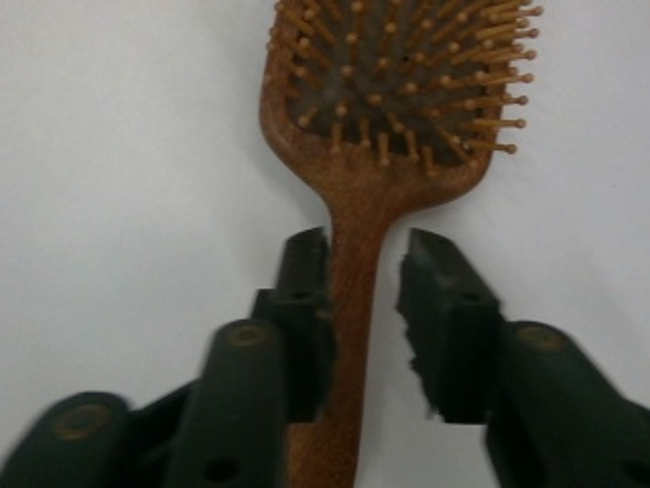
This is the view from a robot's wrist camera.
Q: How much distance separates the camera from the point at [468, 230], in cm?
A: 16.3 centimeters
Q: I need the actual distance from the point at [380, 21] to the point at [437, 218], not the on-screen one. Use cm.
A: 7.0 centimeters
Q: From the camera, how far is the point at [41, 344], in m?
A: 0.138 meters
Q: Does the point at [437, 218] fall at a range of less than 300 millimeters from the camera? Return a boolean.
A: true
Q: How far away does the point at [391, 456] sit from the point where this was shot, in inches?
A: 6.1 inches
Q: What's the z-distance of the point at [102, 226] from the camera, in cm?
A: 14.3 centimeters
